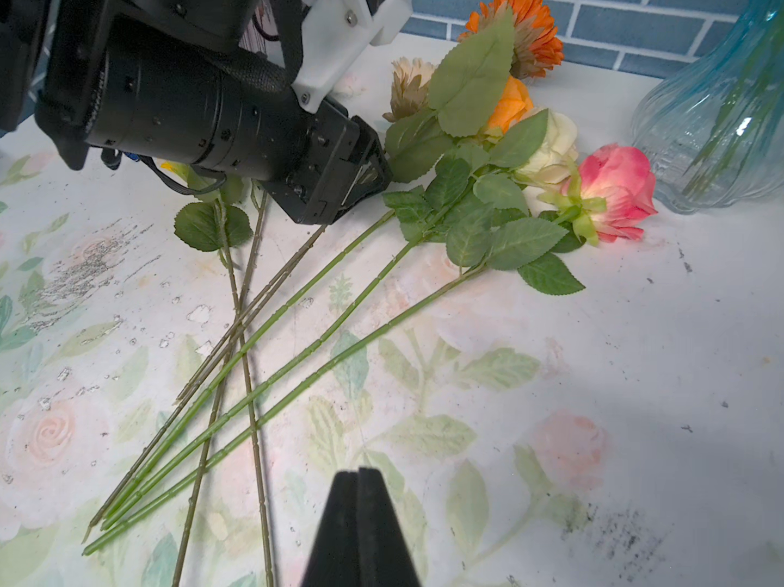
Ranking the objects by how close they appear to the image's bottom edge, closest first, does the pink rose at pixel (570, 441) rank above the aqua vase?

Yes

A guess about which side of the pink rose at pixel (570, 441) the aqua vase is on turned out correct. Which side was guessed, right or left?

Right

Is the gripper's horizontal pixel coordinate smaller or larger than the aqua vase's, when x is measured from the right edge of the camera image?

Larger

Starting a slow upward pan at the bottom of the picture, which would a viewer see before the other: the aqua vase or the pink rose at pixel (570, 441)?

The pink rose

